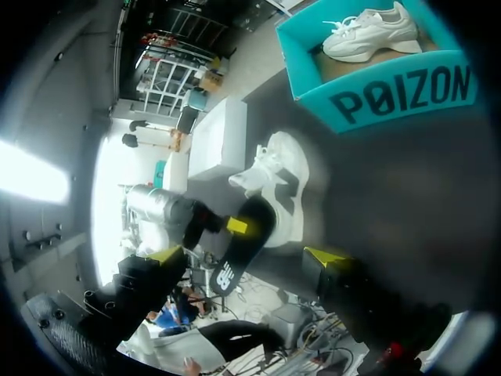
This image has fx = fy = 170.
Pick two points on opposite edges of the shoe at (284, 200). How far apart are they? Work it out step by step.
Real size ≈ 23.0 cm
Edge pixels: (256, 149), (302, 233)
Size in the image = √((302 − 256)² + (233 − 149)²) = 96 px
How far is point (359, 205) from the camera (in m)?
0.269
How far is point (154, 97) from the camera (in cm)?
370.0
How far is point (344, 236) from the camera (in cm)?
28.9
